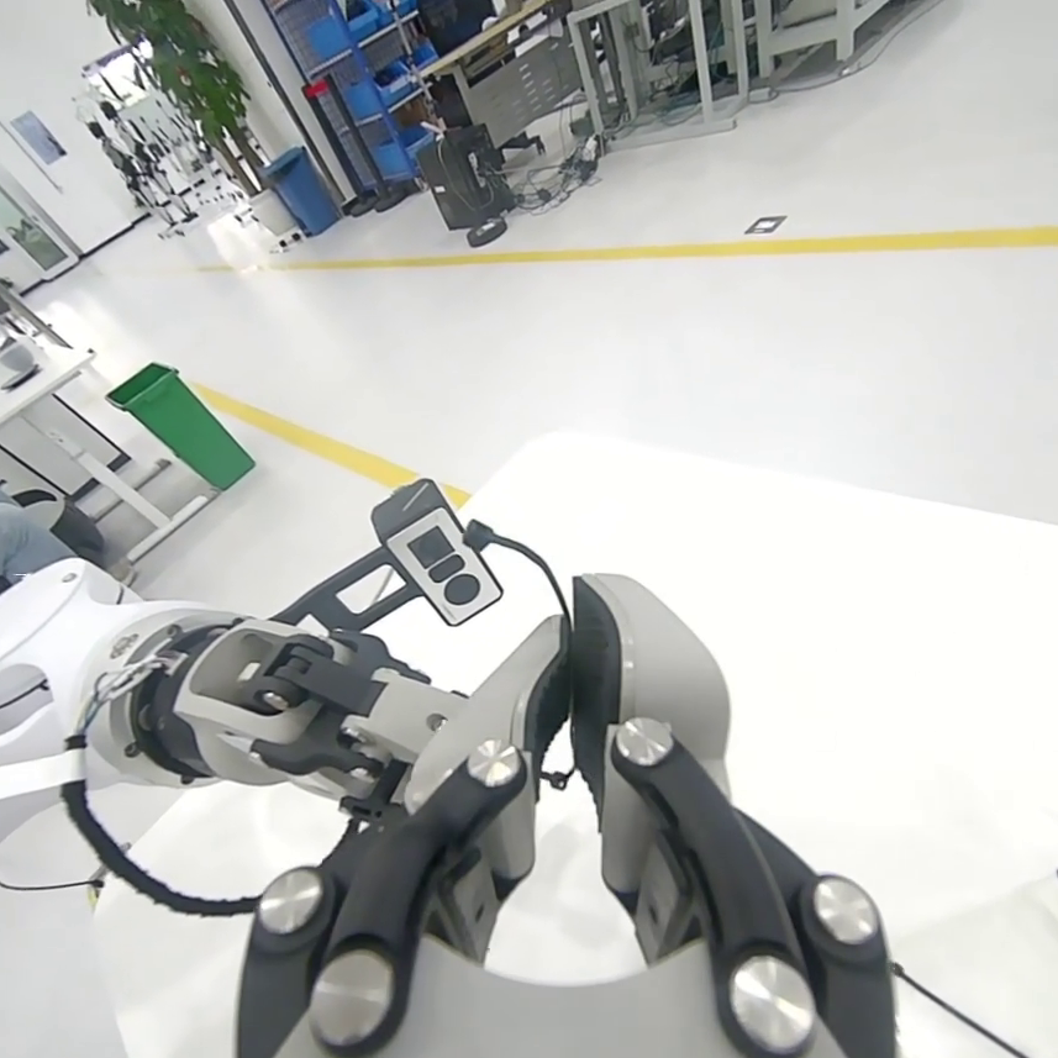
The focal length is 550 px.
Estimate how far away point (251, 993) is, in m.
0.063
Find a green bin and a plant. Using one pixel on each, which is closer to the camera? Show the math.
Green bin: at (154, 395), depth ~ 213.7 cm
Plant: at (188, 66), depth ~ 404.5 cm
Depths: 213.7 < 404.5
Closer: green bin
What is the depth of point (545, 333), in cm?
229.5
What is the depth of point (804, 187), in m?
2.220
